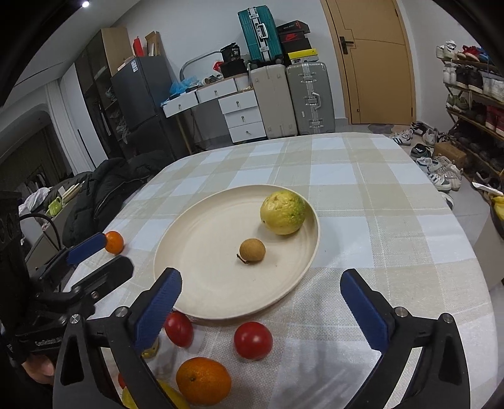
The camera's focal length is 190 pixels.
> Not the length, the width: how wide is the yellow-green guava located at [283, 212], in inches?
1.9 inches
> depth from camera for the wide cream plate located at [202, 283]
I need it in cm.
19.7 centimeters
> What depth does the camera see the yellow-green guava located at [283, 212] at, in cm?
19.3 centimeters
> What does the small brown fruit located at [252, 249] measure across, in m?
0.027 meters
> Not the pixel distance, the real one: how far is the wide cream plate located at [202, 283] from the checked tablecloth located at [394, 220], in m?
0.238 meters
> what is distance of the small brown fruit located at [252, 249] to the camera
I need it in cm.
18.9 centimeters
